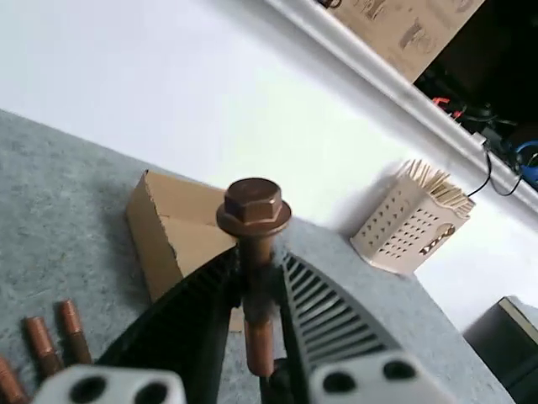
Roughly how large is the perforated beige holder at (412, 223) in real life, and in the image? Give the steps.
True size ~ 15.7 cm
Opposite edges: (379, 268), (433, 198)
Apparent size = sqrt((433 - 379)**2 + (268 - 198)**2) = 88 px
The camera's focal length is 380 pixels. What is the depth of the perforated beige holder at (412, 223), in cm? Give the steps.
Depth = focal length * true size / apparent size = 380 * 15.7 / 88 = 67.8 cm
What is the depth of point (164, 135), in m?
0.484
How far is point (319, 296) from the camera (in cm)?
10.3
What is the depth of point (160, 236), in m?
0.314
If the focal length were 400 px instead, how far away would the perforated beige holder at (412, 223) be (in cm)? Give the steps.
Depth = focal length * true size / apparent size = 400 * 15.7 / 88 = 71.4 cm
